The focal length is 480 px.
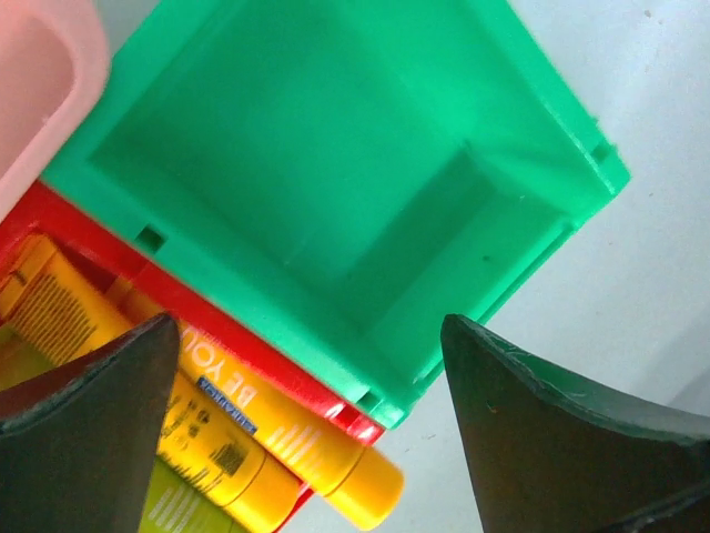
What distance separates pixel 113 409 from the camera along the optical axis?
0.097 metres

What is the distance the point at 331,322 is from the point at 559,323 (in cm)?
15.6

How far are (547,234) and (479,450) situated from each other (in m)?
0.112

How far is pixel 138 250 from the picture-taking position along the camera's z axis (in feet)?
0.404

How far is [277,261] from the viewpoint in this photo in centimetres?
21.9

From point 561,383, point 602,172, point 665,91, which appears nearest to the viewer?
point 561,383

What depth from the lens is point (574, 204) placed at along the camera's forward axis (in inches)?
7.71

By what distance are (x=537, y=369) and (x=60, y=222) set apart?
0.117m

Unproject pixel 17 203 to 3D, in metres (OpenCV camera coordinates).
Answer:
(-0.084, -0.016, 0.111)

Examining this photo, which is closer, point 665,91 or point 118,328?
point 118,328

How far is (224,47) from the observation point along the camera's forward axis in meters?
0.185

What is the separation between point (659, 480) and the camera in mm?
59

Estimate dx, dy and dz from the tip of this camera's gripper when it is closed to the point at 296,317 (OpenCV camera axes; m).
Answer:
(-0.004, -0.003, 0.000)

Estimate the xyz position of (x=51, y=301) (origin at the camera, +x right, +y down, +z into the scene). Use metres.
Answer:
(-0.115, 0.013, 0.171)

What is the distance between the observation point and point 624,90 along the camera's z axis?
0.247 meters

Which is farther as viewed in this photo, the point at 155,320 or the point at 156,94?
the point at 156,94

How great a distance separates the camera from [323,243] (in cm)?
22.3

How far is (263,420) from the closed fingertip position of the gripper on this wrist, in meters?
0.057

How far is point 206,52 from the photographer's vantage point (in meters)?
0.183

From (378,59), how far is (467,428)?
0.152 m

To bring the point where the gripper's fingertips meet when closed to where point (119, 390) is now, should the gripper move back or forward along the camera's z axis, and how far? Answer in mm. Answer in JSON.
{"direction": "back", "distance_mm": 49}

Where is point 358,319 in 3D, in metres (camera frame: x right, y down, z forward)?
(0.001, 0.026, 0.239)

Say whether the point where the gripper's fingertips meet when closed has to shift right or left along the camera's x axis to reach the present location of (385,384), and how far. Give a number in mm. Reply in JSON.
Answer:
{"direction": "right", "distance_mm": 25}

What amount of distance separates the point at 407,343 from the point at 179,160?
12.8 centimetres

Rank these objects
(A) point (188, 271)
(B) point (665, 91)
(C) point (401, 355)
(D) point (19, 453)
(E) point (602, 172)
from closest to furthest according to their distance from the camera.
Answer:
(D) point (19, 453) < (A) point (188, 271) < (E) point (602, 172) < (C) point (401, 355) < (B) point (665, 91)

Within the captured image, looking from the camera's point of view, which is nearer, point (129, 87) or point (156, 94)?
point (129, 87)

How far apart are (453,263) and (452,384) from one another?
0.313ft
